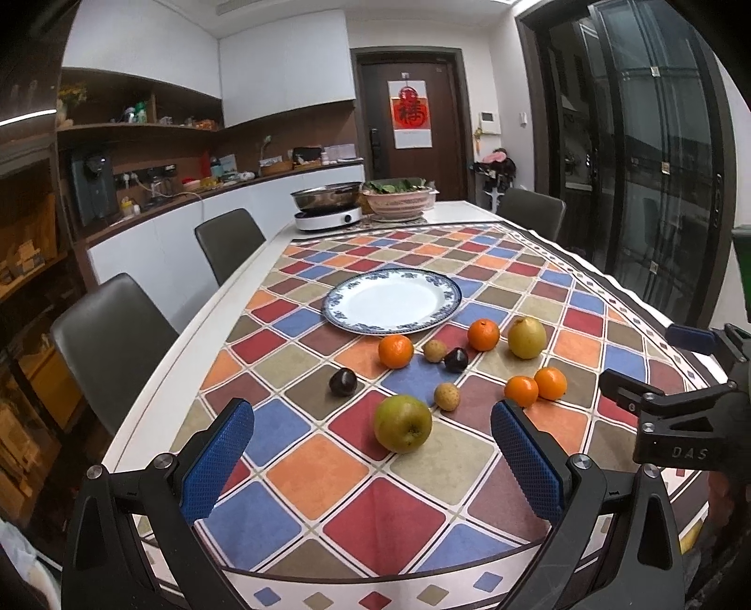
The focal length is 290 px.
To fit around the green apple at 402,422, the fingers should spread 47 millimetres.
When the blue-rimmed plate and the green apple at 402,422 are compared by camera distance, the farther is the blue-rimmed plate.
